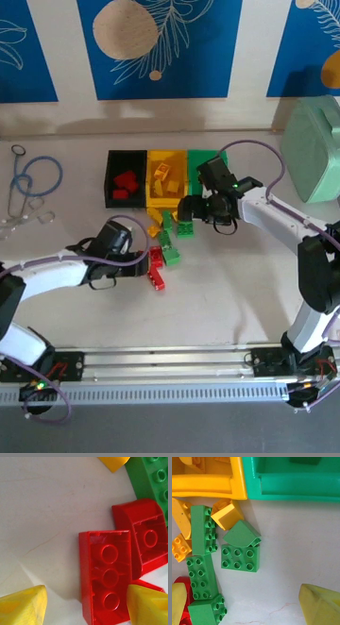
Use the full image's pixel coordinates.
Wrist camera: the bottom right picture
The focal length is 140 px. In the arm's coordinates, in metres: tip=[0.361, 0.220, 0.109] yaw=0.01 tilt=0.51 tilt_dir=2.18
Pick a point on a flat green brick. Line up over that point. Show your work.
Flat green brick: pixel (241, 558)
Going straight down, the gripper lands at: (263, 562)
Offset right in the image ≈ -0.025 m
Offset up in the image ≈ 0.008 m
Image right, in the arm's axes = (cos(yaw), sin(yaw)) = (cos(0.01), sin(0.01)) = (1.000, 0.010)
Image up, in the arm's axes = (-sin(yaw), cos(yaw)) = (-0.010, 1.000)
Move = offset right × image right + offset up × image up = -0.025 × (1.000, 0.010) + 0.008 × (-0.010, 1.000) = (-0.025, 0.008) m
Goal = tip + move = (0.361, 0.220) + (-0.025, 0.008) = (0.336, 0.228) m
Distance to move = √((-0.025)² + 0.008²) = 0.026 m
Lined up before moving (within 0.02 m)? 0.026 ≥ 0.02, so no
